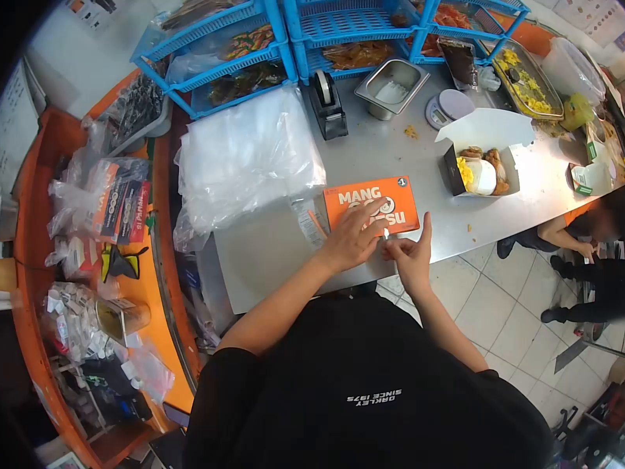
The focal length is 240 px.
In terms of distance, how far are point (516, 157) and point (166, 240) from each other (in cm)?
105.3

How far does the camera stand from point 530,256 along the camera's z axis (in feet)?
3.832

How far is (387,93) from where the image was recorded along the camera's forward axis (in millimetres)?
518

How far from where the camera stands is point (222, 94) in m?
0.562

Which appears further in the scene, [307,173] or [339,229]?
[307,173]

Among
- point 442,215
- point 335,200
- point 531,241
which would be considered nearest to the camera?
point 335,200

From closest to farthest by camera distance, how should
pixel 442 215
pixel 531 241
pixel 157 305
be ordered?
pixel 442 215, pixel 157 305, pixel 531 241

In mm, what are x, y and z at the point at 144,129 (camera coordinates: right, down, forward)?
(-504, -308, 531)

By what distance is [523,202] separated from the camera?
1.497 ft

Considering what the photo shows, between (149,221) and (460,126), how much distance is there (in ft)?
2.740

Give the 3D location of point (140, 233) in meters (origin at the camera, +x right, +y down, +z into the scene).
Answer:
(-0.505, -0.008, 0.570)

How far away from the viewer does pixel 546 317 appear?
1.111 metres

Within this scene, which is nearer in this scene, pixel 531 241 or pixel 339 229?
pixel 339 229

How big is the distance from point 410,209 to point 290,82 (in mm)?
399

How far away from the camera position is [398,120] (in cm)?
54.0

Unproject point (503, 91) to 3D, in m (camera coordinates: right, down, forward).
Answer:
(0.603, -0.488, 0.494)

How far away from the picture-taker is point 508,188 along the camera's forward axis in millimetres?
423

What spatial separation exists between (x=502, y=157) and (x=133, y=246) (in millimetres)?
1097

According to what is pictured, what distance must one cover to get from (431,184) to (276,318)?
0.460 meters

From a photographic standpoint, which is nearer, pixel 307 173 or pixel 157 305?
pixel 307 173

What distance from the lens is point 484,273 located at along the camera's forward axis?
1.224m

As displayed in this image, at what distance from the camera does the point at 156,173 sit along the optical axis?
0.614 meters

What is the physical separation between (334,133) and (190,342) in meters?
0.716
